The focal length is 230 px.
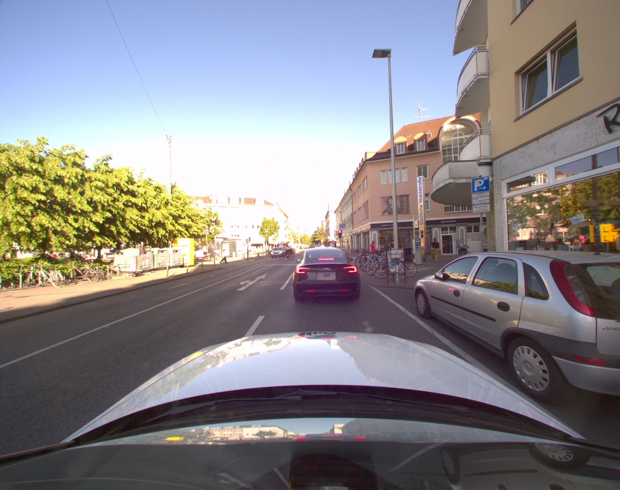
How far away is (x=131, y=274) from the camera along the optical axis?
14.0m

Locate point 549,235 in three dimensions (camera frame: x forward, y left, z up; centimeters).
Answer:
(687, -695, 24)

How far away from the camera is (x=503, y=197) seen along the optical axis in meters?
8.16

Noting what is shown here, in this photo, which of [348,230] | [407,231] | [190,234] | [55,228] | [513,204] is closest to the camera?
[513,204]

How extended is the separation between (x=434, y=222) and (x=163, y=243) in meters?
26.3

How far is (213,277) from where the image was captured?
42.2 feet

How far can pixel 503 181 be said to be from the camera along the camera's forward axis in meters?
8.17

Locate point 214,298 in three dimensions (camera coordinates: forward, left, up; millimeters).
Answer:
(7047, 3023, -1651)

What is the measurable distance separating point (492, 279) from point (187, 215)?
23.1 metres

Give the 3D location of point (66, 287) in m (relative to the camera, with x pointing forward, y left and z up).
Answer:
(10.16, 10.85, -1.90)

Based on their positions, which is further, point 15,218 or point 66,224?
point 66,224

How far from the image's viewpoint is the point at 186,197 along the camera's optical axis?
2220cm

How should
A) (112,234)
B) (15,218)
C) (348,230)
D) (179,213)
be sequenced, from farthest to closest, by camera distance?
(348,230) → (179,213) → (112,234) → (15,218)

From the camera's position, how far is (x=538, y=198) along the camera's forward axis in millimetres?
8221

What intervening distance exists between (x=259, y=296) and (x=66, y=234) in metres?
11.0

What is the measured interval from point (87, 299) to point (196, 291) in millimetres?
3512

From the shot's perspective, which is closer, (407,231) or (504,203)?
(504,203)

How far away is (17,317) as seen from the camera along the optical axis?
19.7ft

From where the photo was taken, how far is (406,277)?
962 centimetres

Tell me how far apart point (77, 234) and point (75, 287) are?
3478mm

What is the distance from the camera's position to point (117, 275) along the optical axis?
13.9 meters

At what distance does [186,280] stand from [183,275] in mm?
2334
